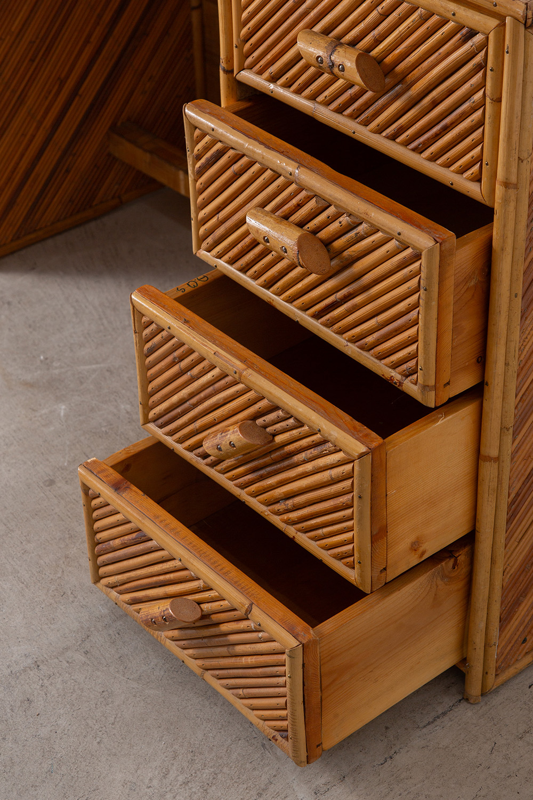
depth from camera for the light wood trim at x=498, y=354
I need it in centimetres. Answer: 149.7 centimetres
